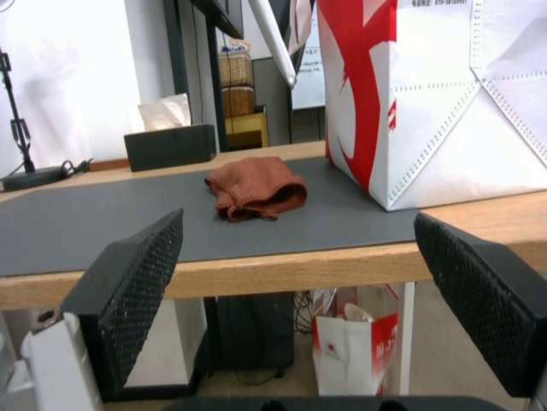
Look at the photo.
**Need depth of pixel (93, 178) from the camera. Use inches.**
30.3 inches.

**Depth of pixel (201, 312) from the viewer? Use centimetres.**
127.7 centimetres.

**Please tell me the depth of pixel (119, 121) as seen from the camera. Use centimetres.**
91.5 centimetres.

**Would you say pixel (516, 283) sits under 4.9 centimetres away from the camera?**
No.

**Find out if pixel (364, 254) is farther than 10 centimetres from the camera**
Yes.

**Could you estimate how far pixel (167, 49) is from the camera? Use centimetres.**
107.7 centimetres.

